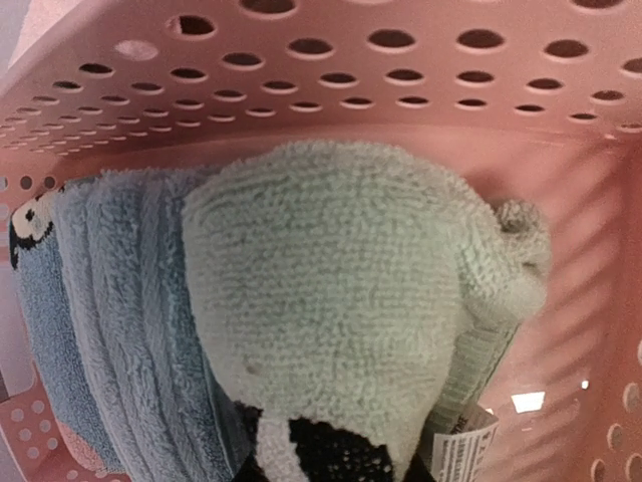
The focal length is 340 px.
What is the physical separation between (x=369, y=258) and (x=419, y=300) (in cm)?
1.3

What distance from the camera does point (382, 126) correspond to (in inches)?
4.03

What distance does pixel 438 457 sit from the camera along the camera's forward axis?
8.6 centimetres

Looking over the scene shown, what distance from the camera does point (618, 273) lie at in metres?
0.083

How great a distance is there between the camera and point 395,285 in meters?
0.061

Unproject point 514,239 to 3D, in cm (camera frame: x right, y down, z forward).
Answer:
(5.0, -0.3, 8.1)

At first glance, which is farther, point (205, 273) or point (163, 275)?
point (163, 275)

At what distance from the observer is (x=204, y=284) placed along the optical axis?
0.068 metres

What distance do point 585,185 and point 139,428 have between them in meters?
0.169

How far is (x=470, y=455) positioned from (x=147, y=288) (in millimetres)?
112

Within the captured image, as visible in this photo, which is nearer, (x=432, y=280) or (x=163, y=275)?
(x=432, y=280)

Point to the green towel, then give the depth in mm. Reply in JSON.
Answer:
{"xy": [331, 301], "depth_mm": 61}

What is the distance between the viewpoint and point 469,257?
6.7 cm

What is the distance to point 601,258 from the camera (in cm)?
8.5

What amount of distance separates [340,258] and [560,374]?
0.096 metres

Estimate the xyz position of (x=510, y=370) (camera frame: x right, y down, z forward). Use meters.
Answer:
(0.062, 0.041, 0.100)

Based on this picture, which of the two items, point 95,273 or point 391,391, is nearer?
point 391,391

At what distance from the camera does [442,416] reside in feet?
0.296
